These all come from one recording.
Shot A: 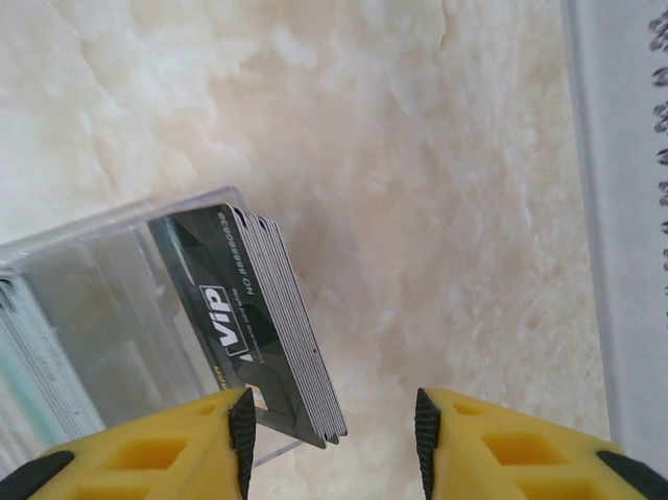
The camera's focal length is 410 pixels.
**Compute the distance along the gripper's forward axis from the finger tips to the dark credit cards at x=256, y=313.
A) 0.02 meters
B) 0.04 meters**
B) 0.04 meters

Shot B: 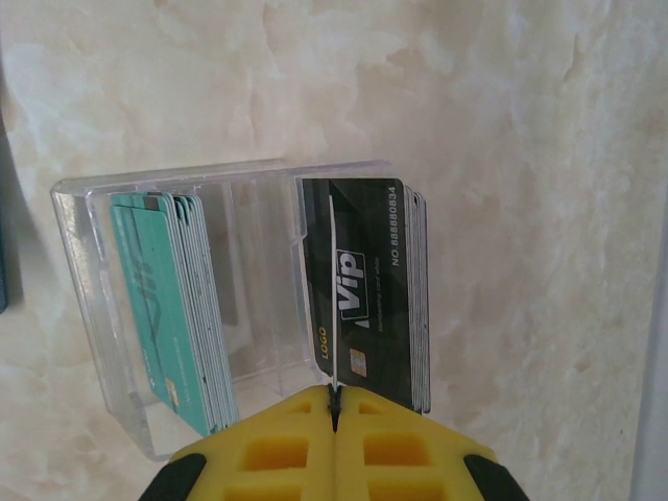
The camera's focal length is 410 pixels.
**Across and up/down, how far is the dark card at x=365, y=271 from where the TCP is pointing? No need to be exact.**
right: 0.01 meters, then up: 0.00 meters

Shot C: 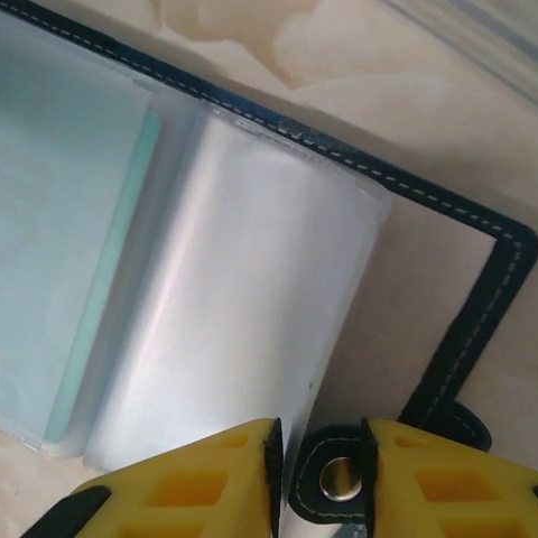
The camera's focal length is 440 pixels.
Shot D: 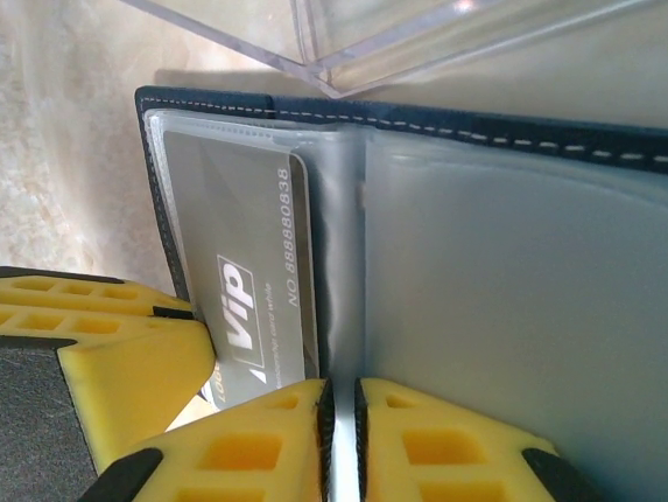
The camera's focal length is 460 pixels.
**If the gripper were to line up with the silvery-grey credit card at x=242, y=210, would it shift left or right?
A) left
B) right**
A) left

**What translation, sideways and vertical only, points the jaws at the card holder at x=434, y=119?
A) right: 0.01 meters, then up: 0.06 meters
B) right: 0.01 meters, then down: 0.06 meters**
A) right: 0.01 meters, then up: 0.06 meters

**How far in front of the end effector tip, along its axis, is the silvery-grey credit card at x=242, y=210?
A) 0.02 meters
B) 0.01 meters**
A) 0.02 meters

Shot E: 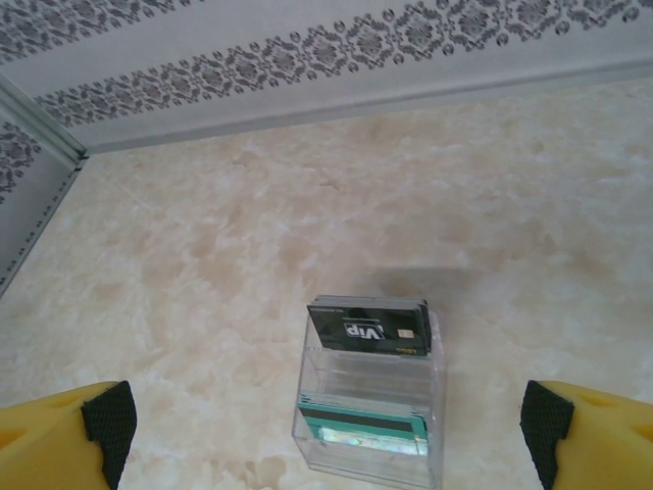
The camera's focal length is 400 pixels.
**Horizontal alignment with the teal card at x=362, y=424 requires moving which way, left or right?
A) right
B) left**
A) right

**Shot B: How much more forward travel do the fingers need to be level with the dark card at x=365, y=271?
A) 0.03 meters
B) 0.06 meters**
B) 0.06 meters

